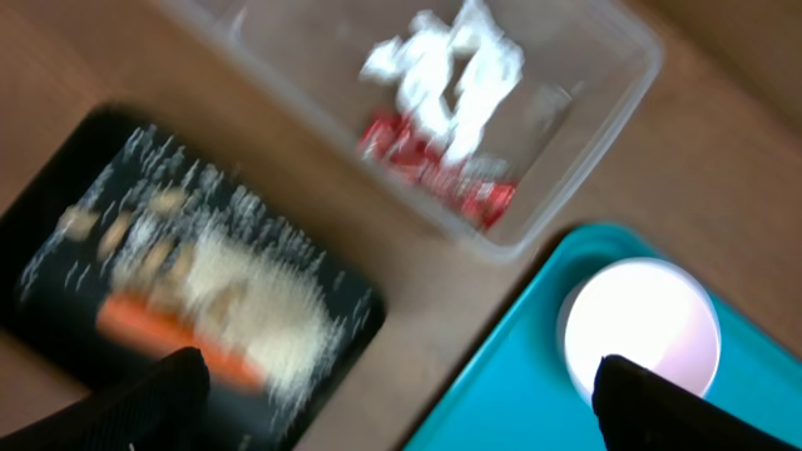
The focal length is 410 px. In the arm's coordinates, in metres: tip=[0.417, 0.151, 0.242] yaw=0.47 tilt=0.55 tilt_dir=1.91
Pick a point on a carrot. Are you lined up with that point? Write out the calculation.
Carrot: at (145, 330)
Going straight down, the gripper lands at: (377, 294)
Offset right in the image: about -0.172 m
Offset up in the image: about -0.026 m
Image right, in the arm's axes = (cos(yaw), sin(yaw)) = (cos(0.47), sin(0.47)) = (0.892, 0.453)
Image up, in the arm's axes = (-sin(yaw), cos(yaw)) = (-0.453, 0.892)
Move = offset right * image right + offset up * image up = -0.172 * (0.892, 0.453) + (-0.026) * (-0.453, 0.892) = (-0.142, -0.101) m
Goal = tip + move = (0.417, 0.151) + (-0.142, -0.101) = (0.275, 0.050) m
Distance to move = sqrt((-0.142)^2 + (-0.101)^2) = 0.174 m
Lined up (within 0.02 m)? 0.174 >= 0.02, so no
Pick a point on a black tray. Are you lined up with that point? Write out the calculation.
Black tray: at (52, 318)
Going straight down, the gripper lands at: (377, 294)
Offset right in the image: about -0.261 m
Offset up in the image: about -0.021 m
Image right, in the arm's axes = (cos(yaw), sin(yaw)) = (cos(0.47), sin(0.47)) = (0.892, 0.453)
Image up, in the arm's axes = (-sin(yaw), cos(yaw)) = (-0.453, 0.892)
Move = offset right * image right + offset up * image up = -0.261 * (0.892, 0.453) + (-0.021) * (-0.453, 0.892) = (-0.223, -0.137) m
Goal = tip + move = (0.417, 0.151) + (-0.223, -0.137) = (0.194, 0.014) m
Distance to move = sqrt((-0.223)^2 + (-0.137)^2) = 0.262 m
Lined up (within 0.02 m)? 0.262 >= 0.02, so no
